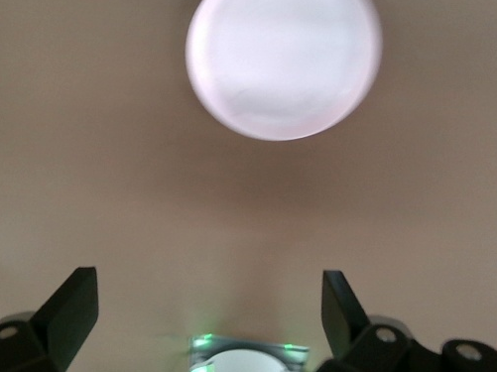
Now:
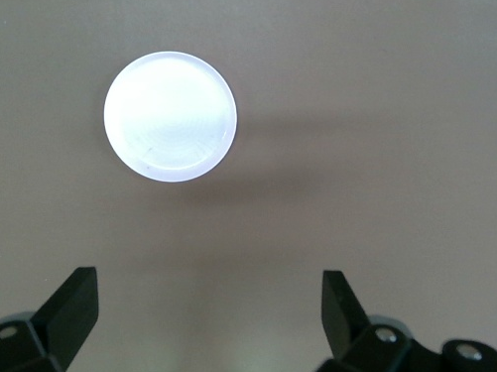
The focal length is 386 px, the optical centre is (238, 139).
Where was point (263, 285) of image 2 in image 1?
[345, 264]
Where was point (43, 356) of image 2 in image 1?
on the gripper
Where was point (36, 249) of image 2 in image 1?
[87, 186]
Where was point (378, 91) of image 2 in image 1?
out of view
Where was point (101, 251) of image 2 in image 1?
[163, 200]
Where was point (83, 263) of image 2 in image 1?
[141, 209]
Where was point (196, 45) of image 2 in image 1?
out of view
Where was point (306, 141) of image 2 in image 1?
[455, 112]
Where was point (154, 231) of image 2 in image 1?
[229, 189]
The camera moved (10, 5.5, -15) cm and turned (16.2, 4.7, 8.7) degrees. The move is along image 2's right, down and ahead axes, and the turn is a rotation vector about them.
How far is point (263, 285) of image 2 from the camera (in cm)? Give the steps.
Match in image 1: (345, 264)
Lens distortion: small
With the camera's turn undone = (345, 264) rotated by (-16.2, -4.7, -8.7) degrees = (352, 377)
Shift in y = 377 - 285 = 92 px
Pixels from centre = 377 - 139 = 238 px
Depth = (focal length * move down - pixels from centre * move ahead) / shift = (386 * 5.5 - 238 * (-15)) / 92 = (2123 - (-3570)) / 92 = 5693 / 92 = 61.9 cm
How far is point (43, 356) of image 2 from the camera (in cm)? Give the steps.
Match in image 1: it moves with the camera, so can't triangulate
Estimated depth: about 10.0 cm
